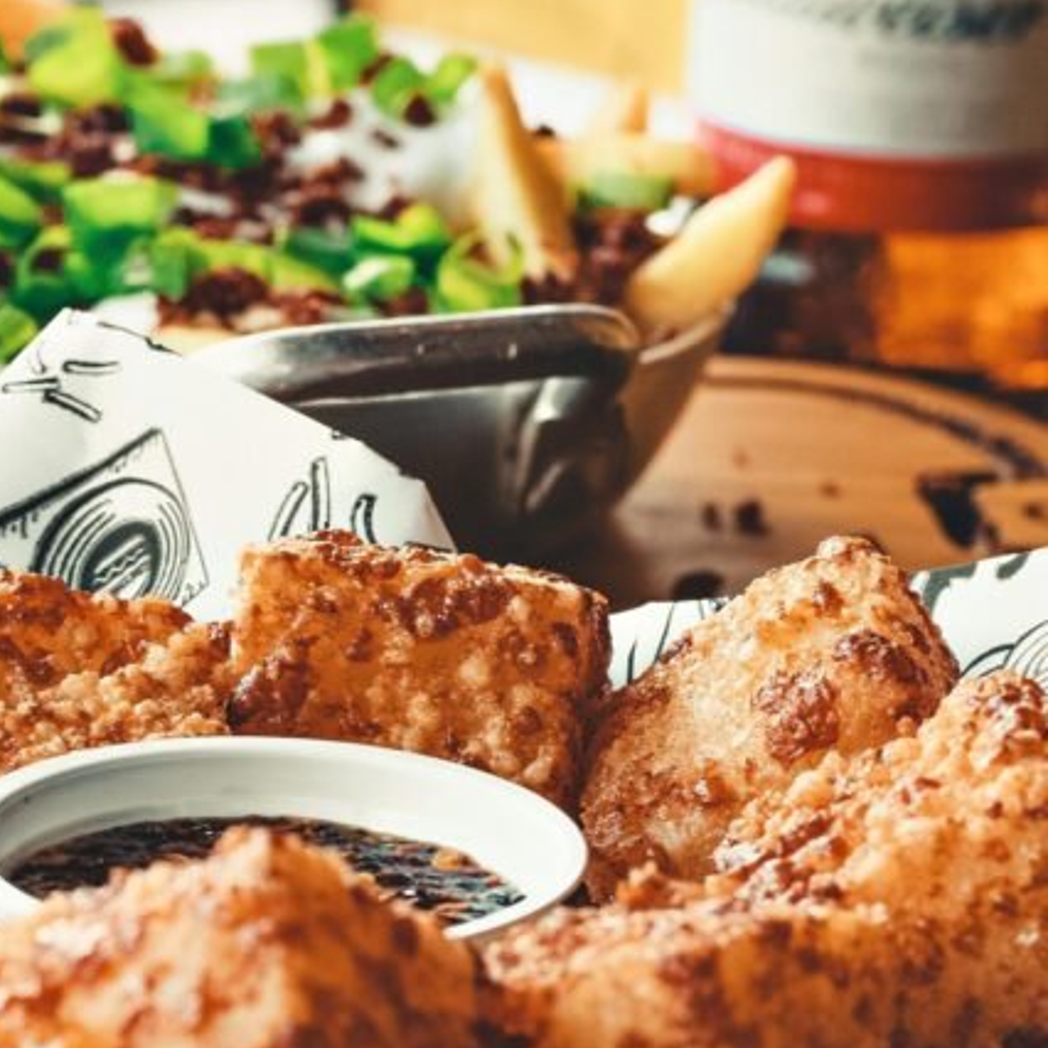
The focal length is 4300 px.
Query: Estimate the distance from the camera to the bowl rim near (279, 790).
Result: Estimated at 43.8 centimeters.
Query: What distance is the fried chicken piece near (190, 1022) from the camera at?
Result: About 35.9 centimeters from the camera.
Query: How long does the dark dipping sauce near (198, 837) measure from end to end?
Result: Best guess, 4.9 centimeters.
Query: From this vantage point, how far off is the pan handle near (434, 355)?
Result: Roughly 53.1 centimeters from the viewpoint.
